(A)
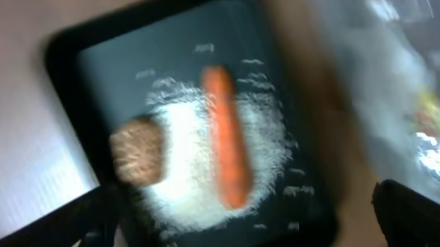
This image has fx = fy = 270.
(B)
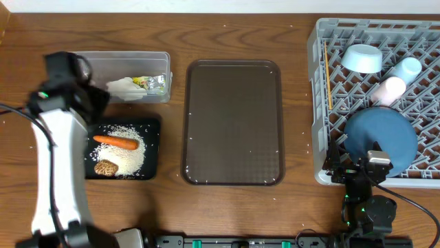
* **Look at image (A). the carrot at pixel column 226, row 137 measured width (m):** 0.030
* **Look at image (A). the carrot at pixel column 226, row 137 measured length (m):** 0.134
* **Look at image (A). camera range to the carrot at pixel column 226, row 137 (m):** 0.245
